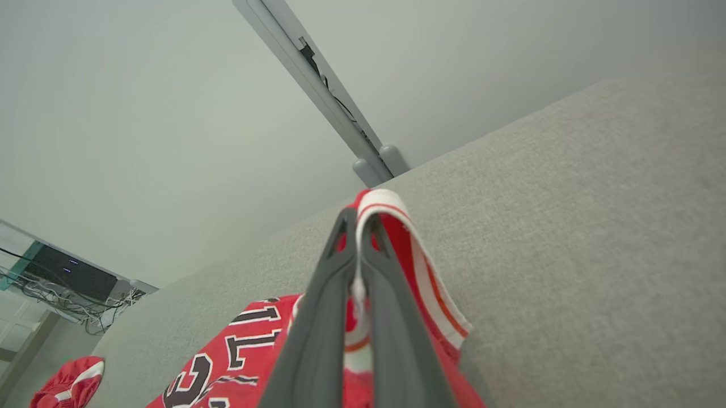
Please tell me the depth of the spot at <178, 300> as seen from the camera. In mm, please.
442 mm.
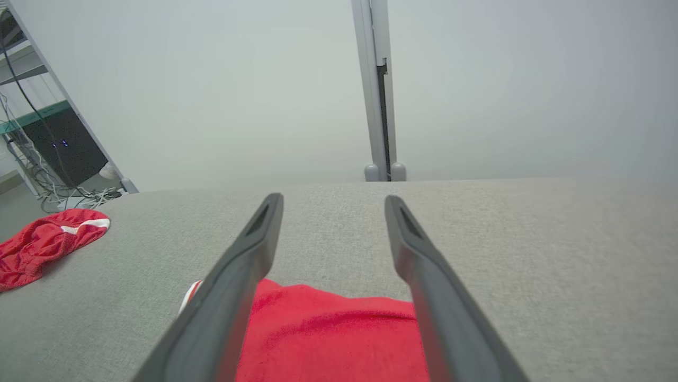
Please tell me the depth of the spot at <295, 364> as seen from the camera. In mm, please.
178 mm.
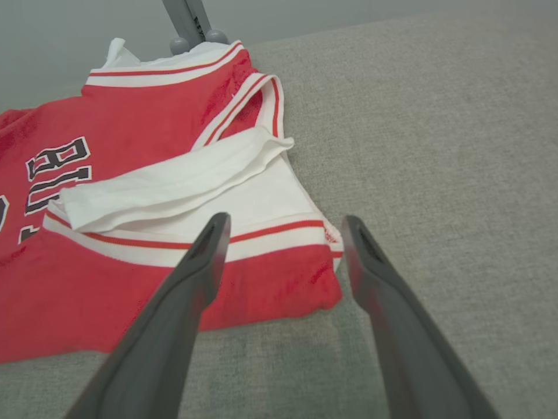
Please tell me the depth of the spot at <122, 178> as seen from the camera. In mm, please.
168 mm.
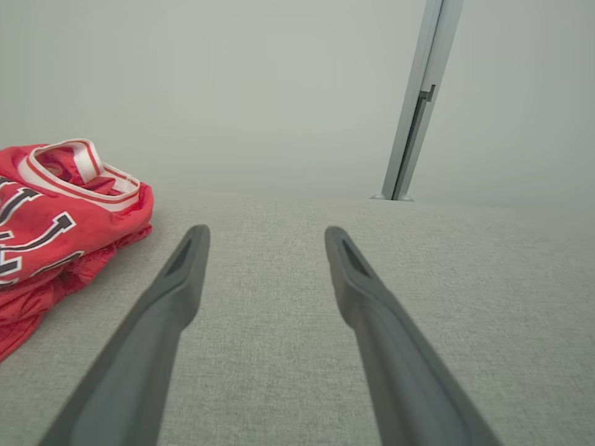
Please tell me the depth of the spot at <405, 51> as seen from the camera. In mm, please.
618 mm.
